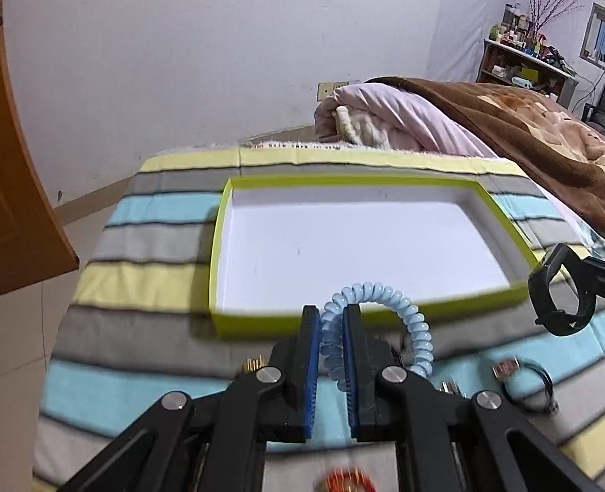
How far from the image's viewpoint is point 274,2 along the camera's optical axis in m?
0.927

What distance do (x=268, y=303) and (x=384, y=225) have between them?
140 millimetres

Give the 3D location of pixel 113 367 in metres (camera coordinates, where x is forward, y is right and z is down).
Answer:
(0.179, -0.136, 0.087)

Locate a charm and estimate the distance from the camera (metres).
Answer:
[527, 384], 0.176 metres

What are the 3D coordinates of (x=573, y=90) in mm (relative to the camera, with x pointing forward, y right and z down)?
(1401, 1996, -1155)

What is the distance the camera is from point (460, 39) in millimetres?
1508

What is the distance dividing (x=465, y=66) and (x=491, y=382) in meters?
2.284

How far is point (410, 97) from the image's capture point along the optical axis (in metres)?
0.596

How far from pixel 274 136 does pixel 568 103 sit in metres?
2.125

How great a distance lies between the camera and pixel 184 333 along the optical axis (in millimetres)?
205

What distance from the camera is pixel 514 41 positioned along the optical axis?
153.1 cm

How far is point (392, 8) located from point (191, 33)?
0.999 meters

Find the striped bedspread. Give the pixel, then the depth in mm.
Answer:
[133,331], 201 mm

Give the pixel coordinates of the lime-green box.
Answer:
(369, 316)

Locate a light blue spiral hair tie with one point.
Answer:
(414,326)

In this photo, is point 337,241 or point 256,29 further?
point 256,29

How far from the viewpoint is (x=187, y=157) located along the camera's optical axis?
1.237ft

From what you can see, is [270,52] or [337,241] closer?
[337,241]

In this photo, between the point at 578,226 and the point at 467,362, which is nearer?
the point at 467,362

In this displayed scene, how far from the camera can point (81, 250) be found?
90.4 centimetres

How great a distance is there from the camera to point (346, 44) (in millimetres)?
1211
